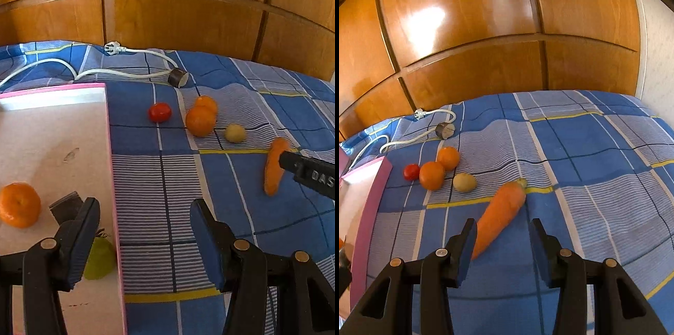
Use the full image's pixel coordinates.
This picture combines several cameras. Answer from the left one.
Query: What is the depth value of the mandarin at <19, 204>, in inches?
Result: I'd estimate 5.8 in.
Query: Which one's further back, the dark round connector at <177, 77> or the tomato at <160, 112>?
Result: The dark round connector is farther.
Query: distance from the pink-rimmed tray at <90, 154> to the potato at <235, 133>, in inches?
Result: About 7.0 in apart.
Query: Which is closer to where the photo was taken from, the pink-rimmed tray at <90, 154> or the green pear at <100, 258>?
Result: Closer: the green pear
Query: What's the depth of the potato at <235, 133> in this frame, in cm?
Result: Depth: 25.2 cm.
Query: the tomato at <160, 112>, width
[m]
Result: I'd estimate 0.032 m.
